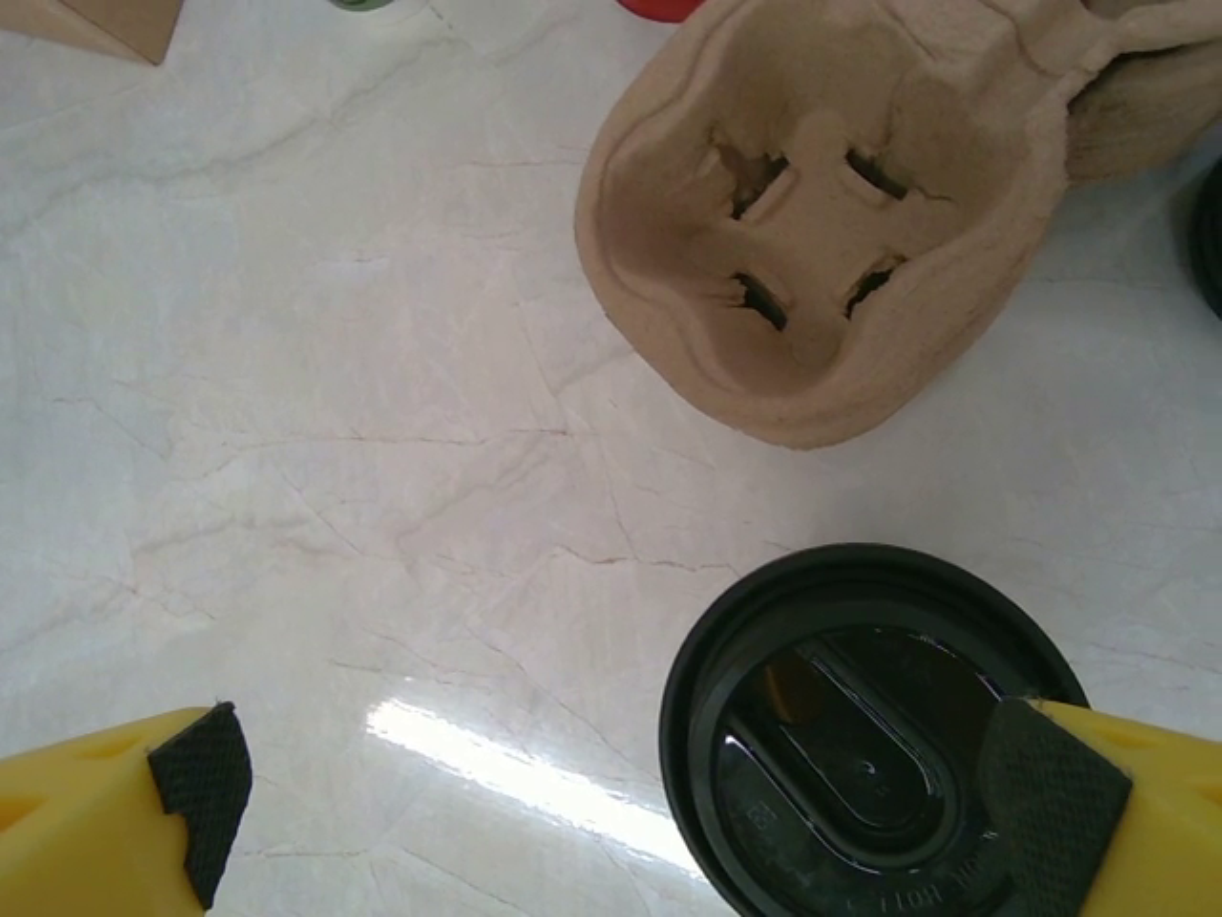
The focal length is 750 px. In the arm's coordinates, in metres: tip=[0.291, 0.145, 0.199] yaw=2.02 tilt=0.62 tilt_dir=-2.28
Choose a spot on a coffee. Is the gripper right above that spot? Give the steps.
Coffee: at (869, 755)
Where the gripper would land: (706, 657)
Error right in the image ≈ 0.032 m
Error up in the image ≈ -0.018 m
Image right, in the arm's axes = (cos(yaw), sin(yaw)) = (cos(2.02), sin(2.02)) = (-0.434, 0.901)
Image up, in the arm's axes = (-sin(yaw), cos(yaw)) = (-0.901, -0.434)
Move = error right * image right + error up * image up = 0.032 * (-0.434, 0.901) + (-0.018) * (-0.901, -0.434) = (0.002, 0.037) m
Target = tip + move = (0.291, 0.145) + (0.002, 0.037) = (0.293, 0.182) m
Length of the move = sqrt(0.002^2 + 0.037^2) = 0.037 m
Lined up (within 0.02 m)? 0.037 >= 0.02, so no
